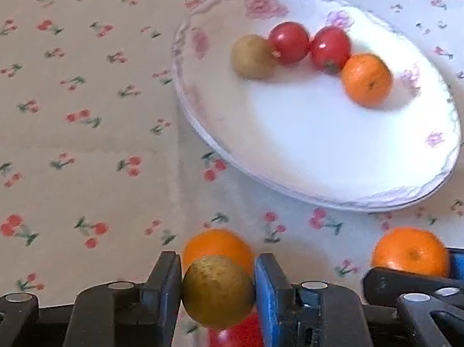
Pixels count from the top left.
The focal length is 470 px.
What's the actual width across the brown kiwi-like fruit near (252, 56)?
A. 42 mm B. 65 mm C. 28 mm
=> C
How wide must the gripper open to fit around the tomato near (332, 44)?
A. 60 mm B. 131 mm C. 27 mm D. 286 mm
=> C
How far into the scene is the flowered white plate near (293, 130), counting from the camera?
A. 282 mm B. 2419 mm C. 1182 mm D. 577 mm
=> A
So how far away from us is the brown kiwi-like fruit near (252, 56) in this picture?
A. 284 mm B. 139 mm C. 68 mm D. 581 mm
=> A
